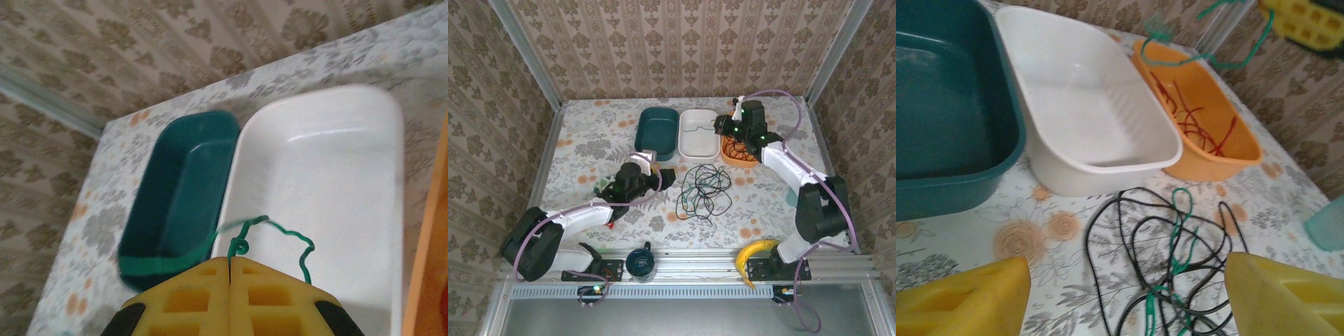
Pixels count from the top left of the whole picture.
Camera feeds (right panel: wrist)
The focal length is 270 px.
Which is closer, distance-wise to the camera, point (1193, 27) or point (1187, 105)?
point (1187, 105)

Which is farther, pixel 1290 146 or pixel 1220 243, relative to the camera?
pixel 1290 146

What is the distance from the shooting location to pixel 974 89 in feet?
0.951

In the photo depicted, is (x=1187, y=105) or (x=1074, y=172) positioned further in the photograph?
(x=1187, y=105)

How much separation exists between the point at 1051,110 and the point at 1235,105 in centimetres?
47.1

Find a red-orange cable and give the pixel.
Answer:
[1194,118]

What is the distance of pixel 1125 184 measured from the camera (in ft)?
0.918

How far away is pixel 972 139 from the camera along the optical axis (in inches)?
10.02

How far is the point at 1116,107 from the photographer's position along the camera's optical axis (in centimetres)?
37.8

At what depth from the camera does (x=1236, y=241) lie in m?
0.346

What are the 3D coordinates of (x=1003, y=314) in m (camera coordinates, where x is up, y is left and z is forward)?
(-0.041, 0.033, 0.076)

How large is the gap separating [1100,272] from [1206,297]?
117mm

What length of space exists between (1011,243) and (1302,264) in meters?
0.389

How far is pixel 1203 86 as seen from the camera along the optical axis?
483 mm

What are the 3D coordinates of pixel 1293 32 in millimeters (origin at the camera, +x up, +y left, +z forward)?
(99, -127, 197)

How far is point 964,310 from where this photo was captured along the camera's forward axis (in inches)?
2.42

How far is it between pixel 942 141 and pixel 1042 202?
0.335 feet

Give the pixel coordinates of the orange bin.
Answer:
(1246, 158)

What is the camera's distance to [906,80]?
0.857 ft
